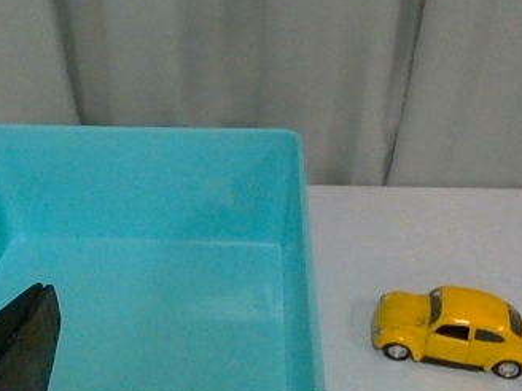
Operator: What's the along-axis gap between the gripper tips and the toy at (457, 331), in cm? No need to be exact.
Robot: 21 centimetres
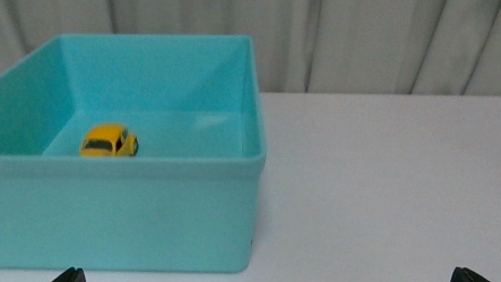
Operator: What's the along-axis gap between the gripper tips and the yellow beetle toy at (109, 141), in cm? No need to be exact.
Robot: 35 centimetres
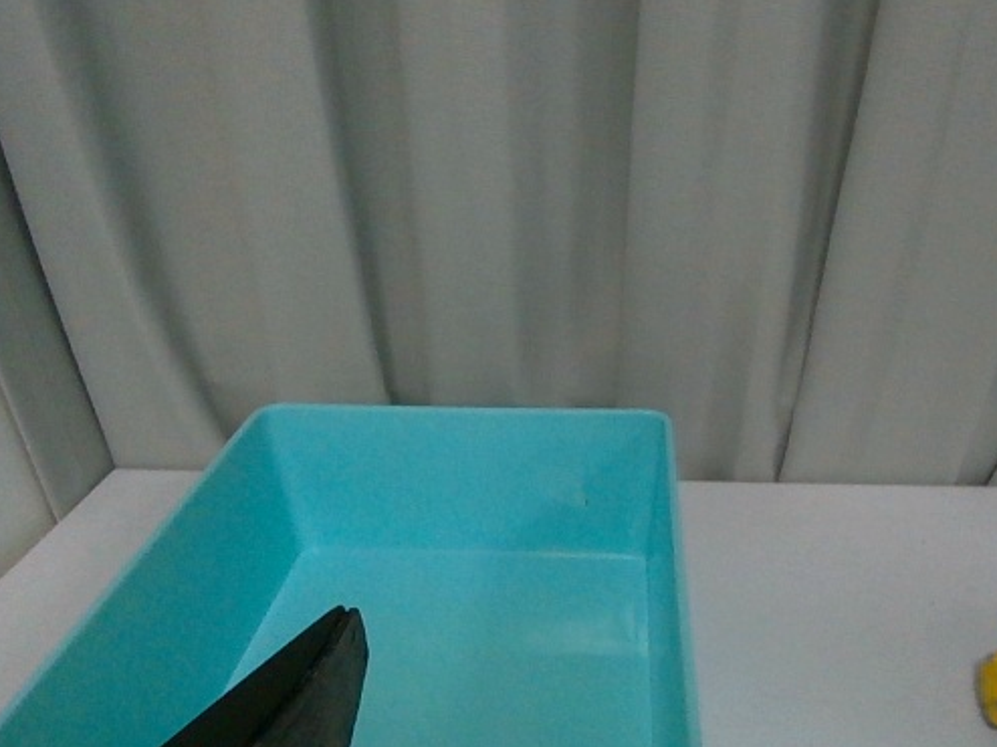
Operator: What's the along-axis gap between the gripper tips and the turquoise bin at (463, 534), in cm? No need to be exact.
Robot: 33 centimetres
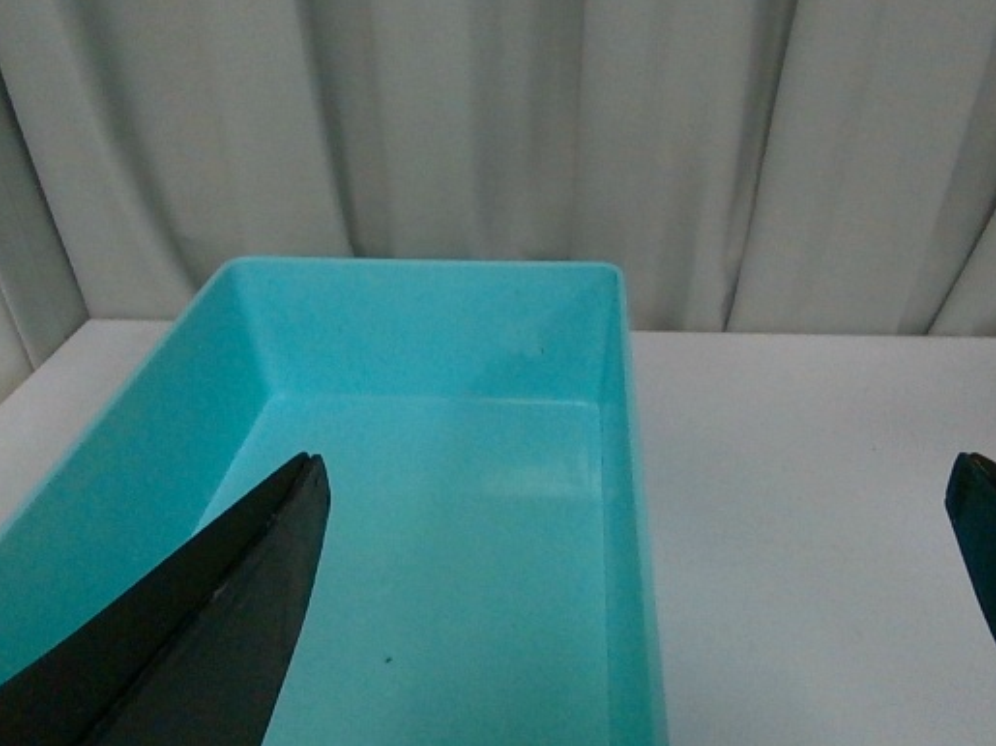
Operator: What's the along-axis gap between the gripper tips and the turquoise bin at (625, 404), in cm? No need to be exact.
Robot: 20 centimetres
